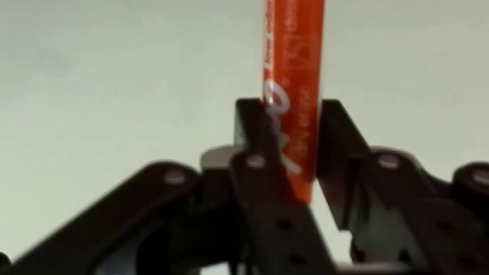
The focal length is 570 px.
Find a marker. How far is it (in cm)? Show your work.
Pixel: (296, 34)
Opposite edges: (264, 53), (321, 57)
Size in pixels = √((321 − 264)² + (57 − 53)²) = 57 px
True size ≈ 1.5 cm
Distance from the camera = focal length × true size / size in pixels = 570 × 1.5 / 57 = 15.0 cm
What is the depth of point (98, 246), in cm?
9.8
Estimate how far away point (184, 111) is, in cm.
108.4
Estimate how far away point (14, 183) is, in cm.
111.0
